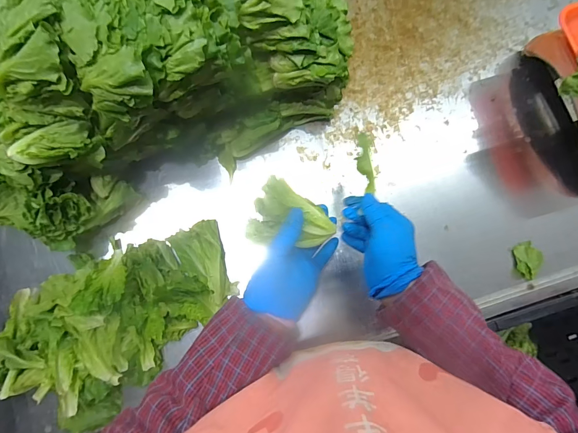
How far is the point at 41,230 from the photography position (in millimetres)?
483

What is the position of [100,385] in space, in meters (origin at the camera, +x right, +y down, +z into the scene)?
(-0.272, 0.245, 0.475)

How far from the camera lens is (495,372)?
0.304 meters

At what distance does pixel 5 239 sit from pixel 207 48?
48.6 centimetres

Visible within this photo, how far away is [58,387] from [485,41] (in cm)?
91.0

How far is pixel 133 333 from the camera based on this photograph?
504mm

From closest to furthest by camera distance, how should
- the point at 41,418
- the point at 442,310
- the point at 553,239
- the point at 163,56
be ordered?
1. the point at 442,310
2. the point at 163,56
3. the point at 41,418
4. the point at 553,239

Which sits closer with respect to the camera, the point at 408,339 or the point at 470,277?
the point at 408,339

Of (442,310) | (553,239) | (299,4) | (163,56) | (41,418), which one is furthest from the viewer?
(553,239)

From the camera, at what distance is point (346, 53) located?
0.501 meters

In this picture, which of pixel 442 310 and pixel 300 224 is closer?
pixel 442 310

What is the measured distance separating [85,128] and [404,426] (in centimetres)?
47.9

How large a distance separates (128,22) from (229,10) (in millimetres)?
114

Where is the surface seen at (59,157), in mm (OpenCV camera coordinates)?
(-293, -76, 420)

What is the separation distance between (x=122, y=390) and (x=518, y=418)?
0.518m

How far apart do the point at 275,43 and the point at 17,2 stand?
0.955ft

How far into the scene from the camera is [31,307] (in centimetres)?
51.5

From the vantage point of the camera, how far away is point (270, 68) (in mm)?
489

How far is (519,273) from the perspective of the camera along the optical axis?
543 mm

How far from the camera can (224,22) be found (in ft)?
1.284

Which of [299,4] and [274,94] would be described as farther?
[274,94]

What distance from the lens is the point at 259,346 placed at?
0.336 metres

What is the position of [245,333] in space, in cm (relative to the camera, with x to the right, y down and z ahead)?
(-4.4, 11.8, 33.4)
